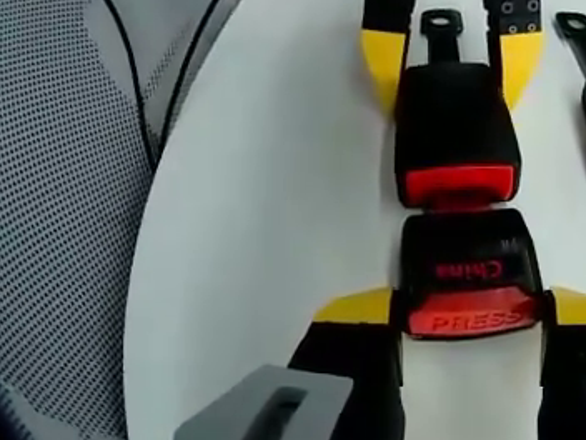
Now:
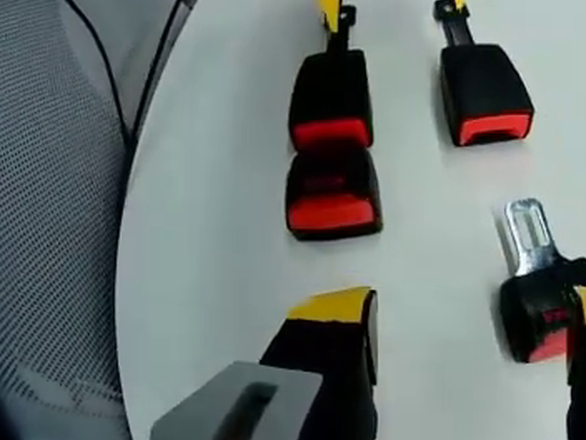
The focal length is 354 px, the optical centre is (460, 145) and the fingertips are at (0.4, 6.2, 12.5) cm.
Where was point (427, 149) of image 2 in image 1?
[577, 206]
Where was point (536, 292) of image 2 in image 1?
out of view
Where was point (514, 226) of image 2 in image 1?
out of view
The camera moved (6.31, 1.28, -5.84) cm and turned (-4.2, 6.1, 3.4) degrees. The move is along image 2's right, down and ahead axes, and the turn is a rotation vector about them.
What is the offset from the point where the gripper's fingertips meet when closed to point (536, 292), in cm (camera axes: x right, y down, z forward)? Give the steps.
Same point in image 1: out of view, so can't triangulate
Depth by eye ≈ 15.9 cm
Right of the camera ≈ 3.7 cm
Down from the camera ≈ 7.2 cm
Offset = (right, down, depth) − fingertips = (3.7, 7.2, 15.9) − (0.4, 6.2, 12.5) = (3.3, 1.0, 3.4) cm
Would closing now pinch that exact spot? no
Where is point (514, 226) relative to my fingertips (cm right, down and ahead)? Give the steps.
Same point in image 1: out of view, so can't triangulate
Depth by eye ≈ 20.2 cm
Right of the camera ≈ 3.1 cm
Down from the camera ≈ 4.8 cm
Offset = (right, down, depth) − fingertips = (3.1, 4.8, 20.2) − (0.4, 6.2, 12.5) = (2.7, -1.4, 7.7) cm
Would closing now pinch that exact spot? no
